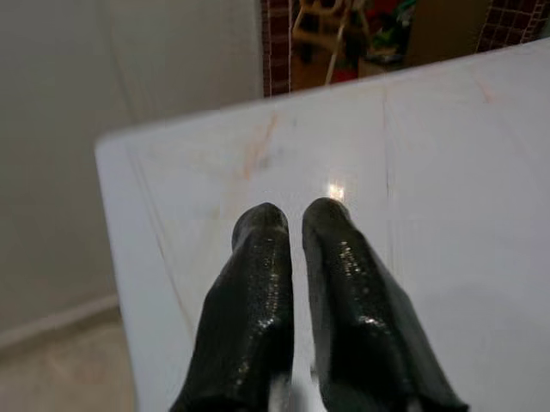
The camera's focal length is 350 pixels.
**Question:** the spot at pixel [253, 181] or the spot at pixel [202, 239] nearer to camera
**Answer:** spot at pixel [202, 239]

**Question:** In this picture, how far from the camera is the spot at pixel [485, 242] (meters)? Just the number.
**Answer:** 0.205

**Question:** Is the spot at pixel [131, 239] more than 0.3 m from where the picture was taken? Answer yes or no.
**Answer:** No.

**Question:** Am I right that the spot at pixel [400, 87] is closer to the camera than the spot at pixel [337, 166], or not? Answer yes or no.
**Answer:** No.

